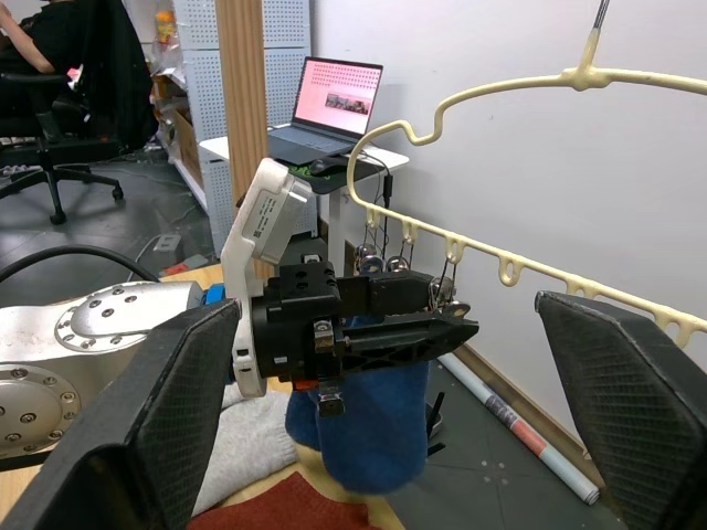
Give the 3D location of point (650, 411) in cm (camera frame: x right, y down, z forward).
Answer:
(4.6, 2.3, 6.7)

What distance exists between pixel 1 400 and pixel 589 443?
0.216 m

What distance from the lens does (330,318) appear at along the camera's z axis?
0.663 ft

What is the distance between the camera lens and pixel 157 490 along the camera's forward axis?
6.6 cm

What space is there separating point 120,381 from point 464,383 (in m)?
1.302

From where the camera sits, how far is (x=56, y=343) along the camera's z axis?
0.616 feet

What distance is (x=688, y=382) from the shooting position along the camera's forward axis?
0.213ft

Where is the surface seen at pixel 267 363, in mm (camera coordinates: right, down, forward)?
(-41, 48, 205)

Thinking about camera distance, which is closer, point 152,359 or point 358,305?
point 152,359

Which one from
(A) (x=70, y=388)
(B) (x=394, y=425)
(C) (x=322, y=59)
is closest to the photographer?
(A) (x=70, y=388)

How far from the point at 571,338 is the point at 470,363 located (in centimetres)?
125.8

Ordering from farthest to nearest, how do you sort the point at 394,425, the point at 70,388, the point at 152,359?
1. the point at 394,425
2. the point at 70,388
3. the point at 152,359

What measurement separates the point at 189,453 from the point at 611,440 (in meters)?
0.075

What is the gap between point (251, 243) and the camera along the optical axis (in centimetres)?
19.7

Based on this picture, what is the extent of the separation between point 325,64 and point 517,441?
1203 millimetres

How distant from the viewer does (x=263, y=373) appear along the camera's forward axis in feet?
0.678

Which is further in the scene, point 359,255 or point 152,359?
point 359,255

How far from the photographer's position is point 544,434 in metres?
1.103

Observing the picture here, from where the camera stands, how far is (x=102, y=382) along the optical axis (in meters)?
0.191

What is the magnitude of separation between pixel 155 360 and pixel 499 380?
48.86 inches

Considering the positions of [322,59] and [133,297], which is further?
[322,59]

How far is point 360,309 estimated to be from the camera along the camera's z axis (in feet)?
0.804

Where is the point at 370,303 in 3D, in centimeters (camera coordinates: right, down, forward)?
(0.9, 2.3, 24.3)
